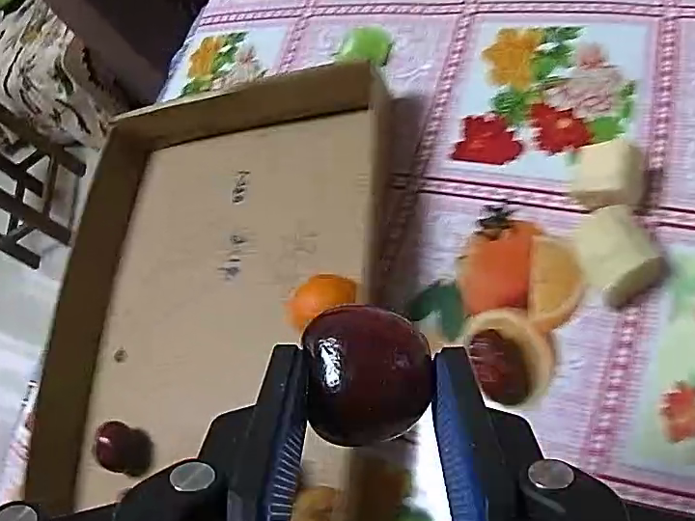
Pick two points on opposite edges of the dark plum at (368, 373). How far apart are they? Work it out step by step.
Physical size ≈ 3.0 cm
Edges: (363, 305), (374, 443)
Apparent size = √((374 − 363)² + (443 − 305)²) = 138 px
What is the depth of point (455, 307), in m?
0.274
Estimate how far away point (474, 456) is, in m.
0.082
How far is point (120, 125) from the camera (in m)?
0.396
